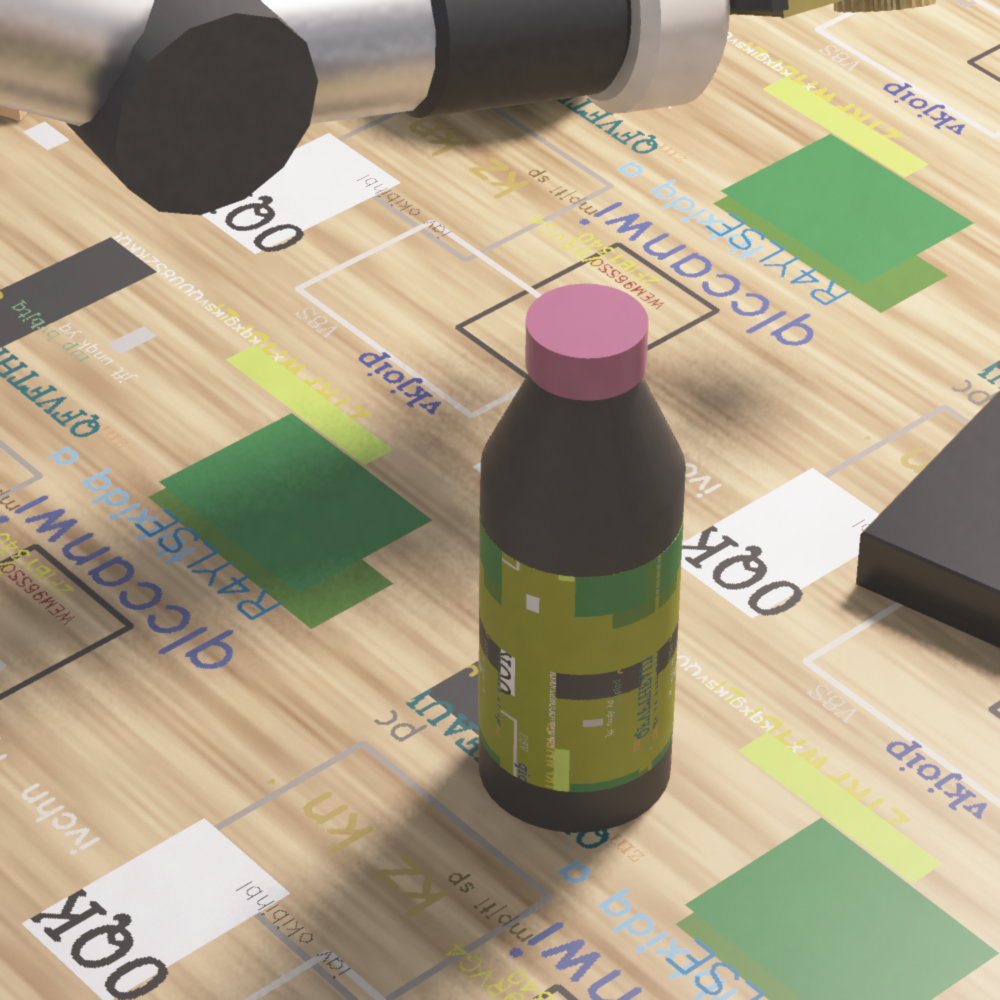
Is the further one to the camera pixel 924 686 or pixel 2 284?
pixel 2 284

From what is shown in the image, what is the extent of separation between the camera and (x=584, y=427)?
97.4cm

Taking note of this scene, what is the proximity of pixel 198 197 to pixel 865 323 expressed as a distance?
0.264 metres

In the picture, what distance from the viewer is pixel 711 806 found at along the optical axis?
105.6 cm

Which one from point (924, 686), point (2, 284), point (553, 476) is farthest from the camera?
point (2, 284)

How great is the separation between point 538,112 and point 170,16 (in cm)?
31.0

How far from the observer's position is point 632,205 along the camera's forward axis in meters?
1.264

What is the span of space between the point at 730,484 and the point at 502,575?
0.171 meters

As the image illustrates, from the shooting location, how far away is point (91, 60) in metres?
0.999

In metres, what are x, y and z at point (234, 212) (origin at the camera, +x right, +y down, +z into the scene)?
(-0.084, -0.091, 1.259)

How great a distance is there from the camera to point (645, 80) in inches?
42.83

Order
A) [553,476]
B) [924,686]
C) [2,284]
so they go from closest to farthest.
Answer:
[553,476] → [924,686] → [2,284]

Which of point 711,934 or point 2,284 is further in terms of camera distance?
point 2,284

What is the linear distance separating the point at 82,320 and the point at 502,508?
26.6 centimetres

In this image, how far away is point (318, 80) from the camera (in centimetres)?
104.5

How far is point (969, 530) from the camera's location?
1.112 metres

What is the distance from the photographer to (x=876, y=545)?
43.72 inches

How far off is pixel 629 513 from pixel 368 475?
0.628ft

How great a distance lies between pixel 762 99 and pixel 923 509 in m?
0.236

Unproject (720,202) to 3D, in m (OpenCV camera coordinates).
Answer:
(0.070, -0.094, 1.266)

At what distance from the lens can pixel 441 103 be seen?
3.507 ft

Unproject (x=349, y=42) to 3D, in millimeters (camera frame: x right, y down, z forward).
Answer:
(-39, -120, 1045)
